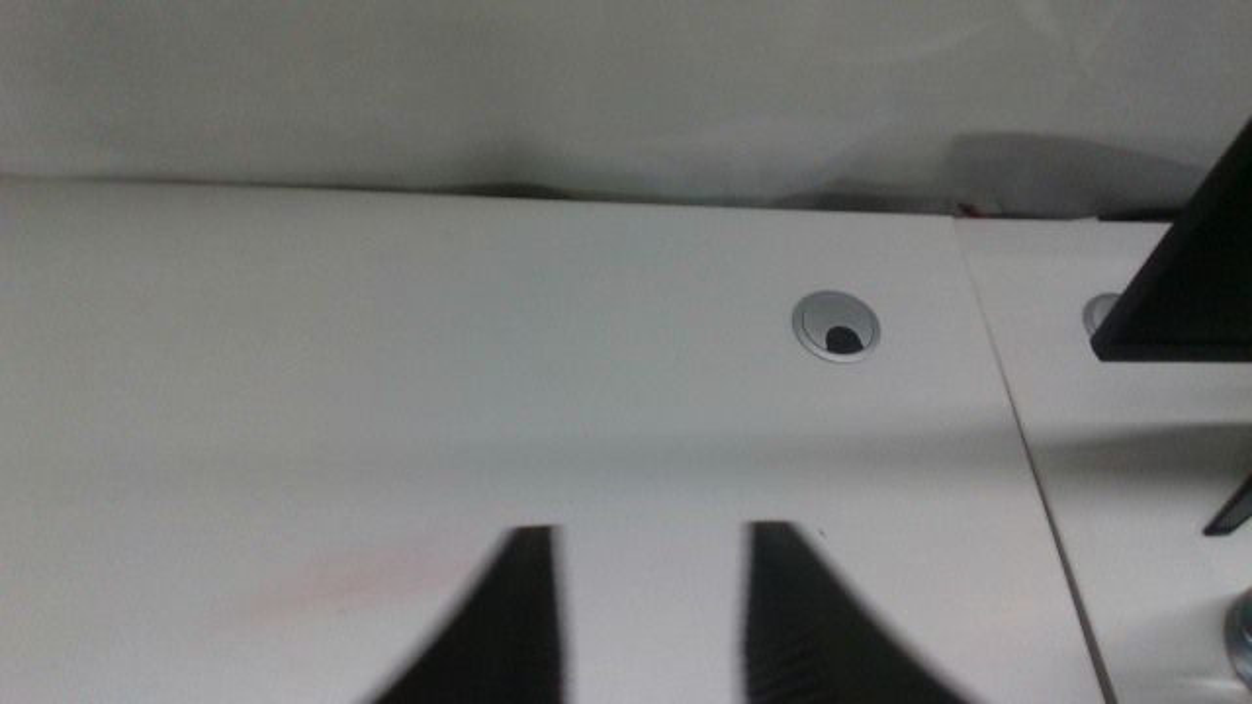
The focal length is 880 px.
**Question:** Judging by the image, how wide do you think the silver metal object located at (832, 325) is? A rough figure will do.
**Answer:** About 6 cm across.

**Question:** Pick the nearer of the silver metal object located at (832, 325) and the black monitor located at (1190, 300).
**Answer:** the black monitor

